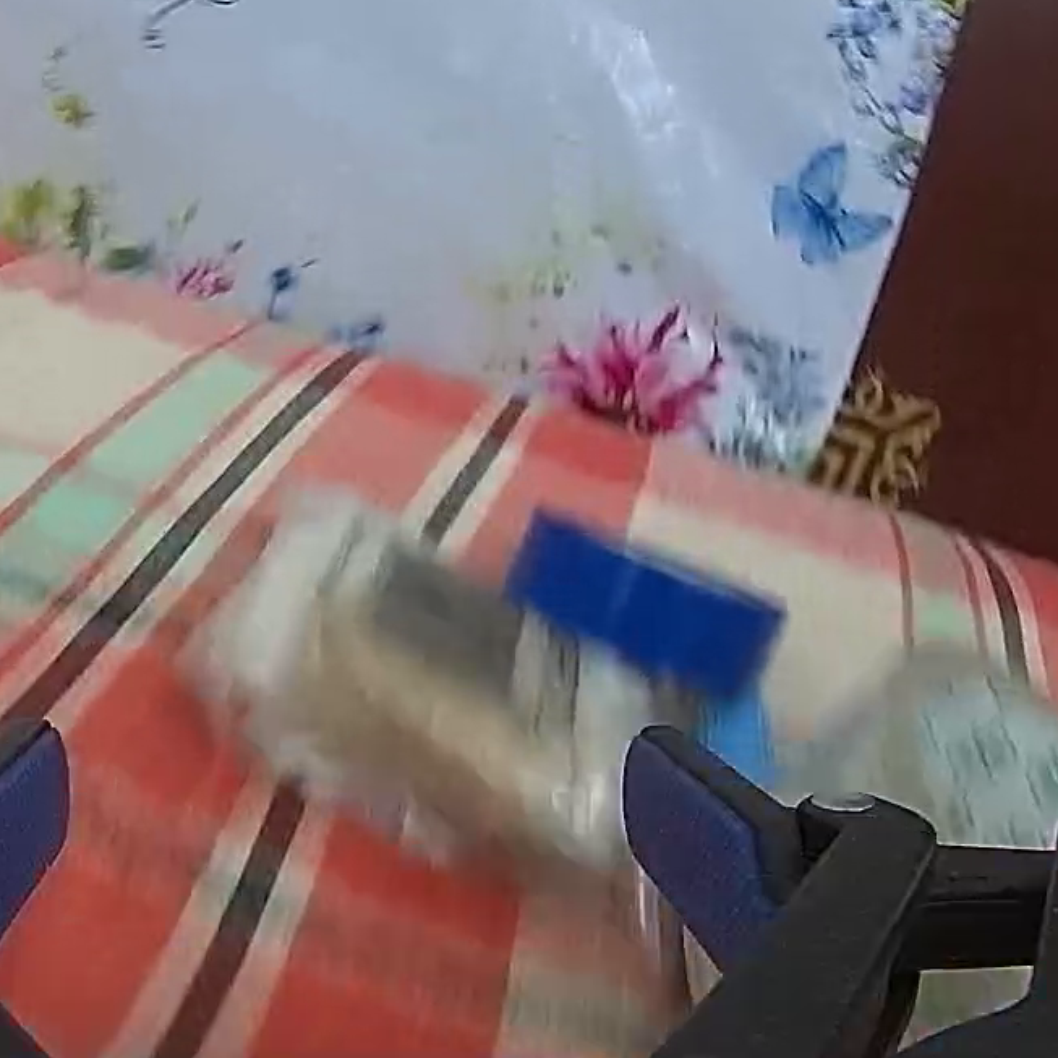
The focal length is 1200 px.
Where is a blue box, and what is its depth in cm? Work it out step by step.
Pixel: (648, 611)
Edges: (511, 559), (769, 661)
Apparent size = √((769 - 511)² + (661 - 559)²) = 277 px
True size ≈ 5.2 cm
Depth = focal length × true size / apparent size = 1200 × 5.2 / 277 = 22.5 cm
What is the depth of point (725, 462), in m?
0.335
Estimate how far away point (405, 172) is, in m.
0.348
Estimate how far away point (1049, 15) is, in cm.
28.9
